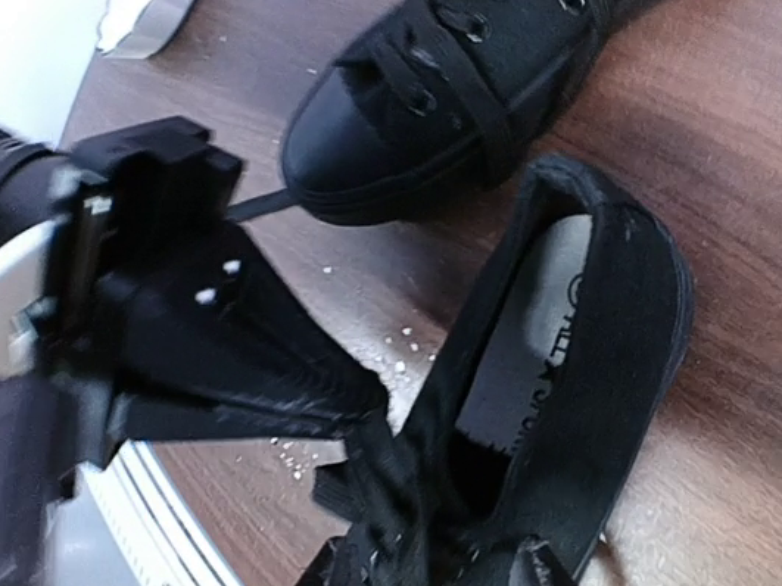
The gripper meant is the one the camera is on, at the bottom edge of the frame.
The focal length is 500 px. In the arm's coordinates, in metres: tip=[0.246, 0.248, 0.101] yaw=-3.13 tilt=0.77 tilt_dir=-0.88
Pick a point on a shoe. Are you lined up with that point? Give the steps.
Shoe: at (445, 489)
Going straight down, the gripper lands at: (501, 517)
Error right in the image: about -0.015 m
Error up in the image: about 0.007 m
Image right, in the arm's axes = (cos(yaw), sin(yaw)) = (cos(-3.13), sin(-3.13)) = (-1.000, -0.012)
Image up, in the arm's axes = (-sin(yaw), cos(yaw)) = (0.012, -1.000)
Move = error right * image right + error up * image up = -0.015 * (-1.000, -0.012) + 0.007 * (0.012, -1.000) = (0.015, -0.007) m
New position = tip + move = (0.246, 0.248) + (0.015, -0.007) = (0.261, 0.241) m
Length of the move = sqrt(0.015^2 + (-0.007)^2) = 0.017 m
Lined up (within 0.02 m)? 0.017 < 0.02, so yes
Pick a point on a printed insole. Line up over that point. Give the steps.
Printed insole: at (525, 354)
Going straight down, the gripper lands at: (501, 517)
Error right in the image: about 0.002 m
Error up in the image: about 0.044 m
Image right, in the arm's axes = (cos(yaw), sin(yaw)) = (cos(-3.13), sin(-3.13)) = (-1.000, -0.012)
Image up, in the arm's axes = (-sin(yaw), cos(yaw)) = (0.012, -1.000)
Move = error right * image right + error up * image up = 0.002 * (-1.000, -0.012) + 0.044 * (0.012, -1.000) = (-0.001, -0.044) m
New position = tip + move = (0.246, 0.248) + (-0.001, -0.044) = (0.245, 0.204) m
Length of the move = sqrt((-0.001)^2 + (-0.044)^2) = 0.044 m
Already lined up (within 0.02 m)? 0.044 >= 0.02, so no
